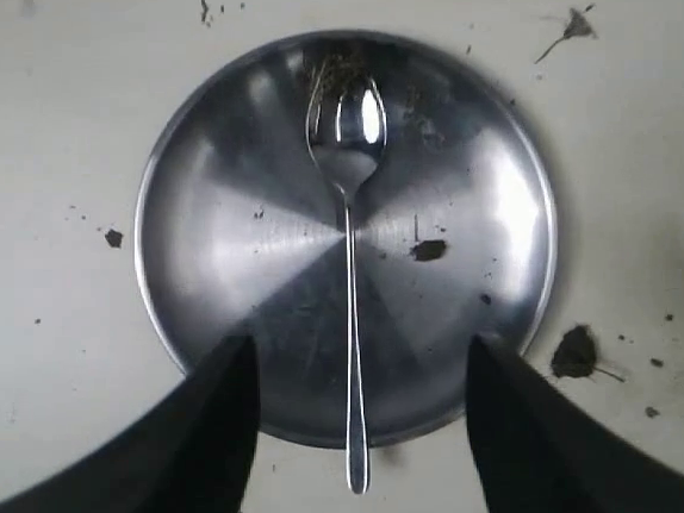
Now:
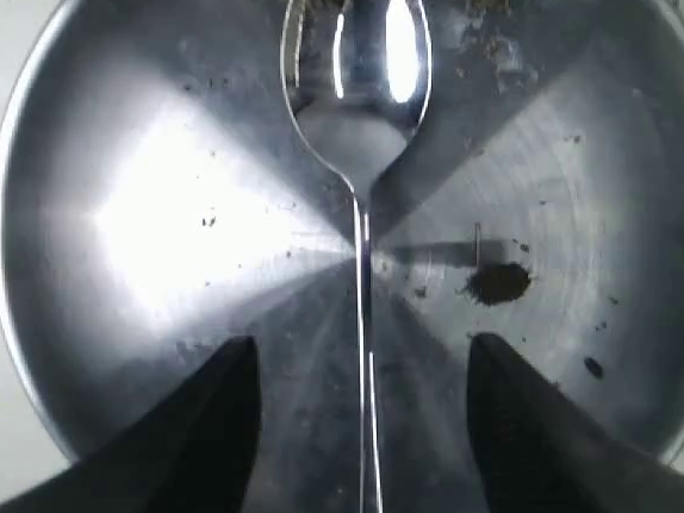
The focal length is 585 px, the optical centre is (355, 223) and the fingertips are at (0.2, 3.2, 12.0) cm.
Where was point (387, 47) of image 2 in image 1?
[363, 116]
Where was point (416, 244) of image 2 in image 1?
[380, 228]
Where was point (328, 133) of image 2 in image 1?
[331, 160]
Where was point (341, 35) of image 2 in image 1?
[339, 112]
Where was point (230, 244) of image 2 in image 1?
[271, 229]
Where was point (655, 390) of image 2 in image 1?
[516, 310]
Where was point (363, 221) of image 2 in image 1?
[350, 213]
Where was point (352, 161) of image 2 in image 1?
[344, 176]
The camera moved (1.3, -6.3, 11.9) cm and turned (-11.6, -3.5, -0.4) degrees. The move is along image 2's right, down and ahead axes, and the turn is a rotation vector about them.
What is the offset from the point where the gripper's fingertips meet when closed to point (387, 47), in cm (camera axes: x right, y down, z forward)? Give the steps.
Match in image 1: (363, 116)
Lens distortion: small
Without the rotation = (363, 116) rotated by (11.6, 3.5, 0.4) degrees = (402, -13)
Disparity in y = -13 - 47 = -60 px
Pixels from centre = -13 - 223 = -236 px
Depth = (focal length · move down - pixels from centre · move ahead) / disparity = (585 · (-6.3) - (-236) · 11.9) / (-60) = (-3685.5 - (-2808.4)) / (-60) = -877.1 / (-60) = 14.6 cm
Right of the camera = (x - centre x) · depth / focal length = (387 - 355) · 14.6 / 585 = 0.8 cm
Down from the camera = (y - centre y) · depth / focal length = (47 - 223) · 14.6 / 585 = -4.4 cm
From the fingertips = (right, down, depth) - fingertips = (0.8, -4.4, 14.6) - (0.2, 3.2, 12.0) = (0.6, -7.6, 2.6) cm
Between the fingers? no
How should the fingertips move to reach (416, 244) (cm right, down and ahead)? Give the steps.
Match in image 1: (380, 228)
Lens distortion: small
Without the rotation = (380, 228) rotated by (11.6, 3.5, 0.4) degrees = (417, 108)
Disparity in y = 108 - 244 = -136 px
Pixels from centre = 108 - 223 = -115 px
Depth = (focal length · move down - pixels from centre · move ahead) / disparity = (585 · (-6.3) - (-115) · 11.9) / (-136) = (-3685.5 - (-1368.5)) / (-136) = -2317 / (-136) = 17.0 cm
Right of the camera = (x - centre x) · depth / focal length = (416 - 355) · 17.0 / 585 = 1.8 cm
Down from the camera = (y - centre y) · depth / focal length = (244 - 223) · 17.0 / 585 = 0.6 cm
From the fingertips = (right, down, depth) - fingertips = (1.8, 0.6, 17.0) - (0.2, 3.2, 12.0) = (1.6, -2.6, 5.0) cm
Between the fingers? no
